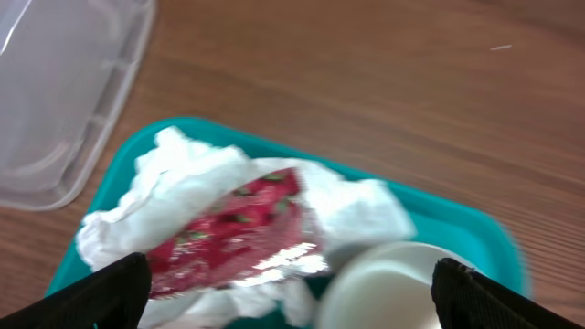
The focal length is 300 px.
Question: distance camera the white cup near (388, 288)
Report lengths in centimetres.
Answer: approx. 16.3 centimetres

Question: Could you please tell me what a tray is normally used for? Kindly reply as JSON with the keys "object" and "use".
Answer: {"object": "tray", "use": "holding or carrying items"}

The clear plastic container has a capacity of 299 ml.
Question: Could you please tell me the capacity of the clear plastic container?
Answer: 299 ml

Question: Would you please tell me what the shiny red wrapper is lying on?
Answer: Crumpled white tissue

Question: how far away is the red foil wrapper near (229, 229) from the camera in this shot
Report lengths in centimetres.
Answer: approx. 17.5 centimetres

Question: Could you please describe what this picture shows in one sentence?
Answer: A teal tray on a brown wooden surface holds crumpled white tissue, a shiny red wrapper and a white cup-like object, with a clear plastic container nearby and two dark gripper tips at the bottom edge.

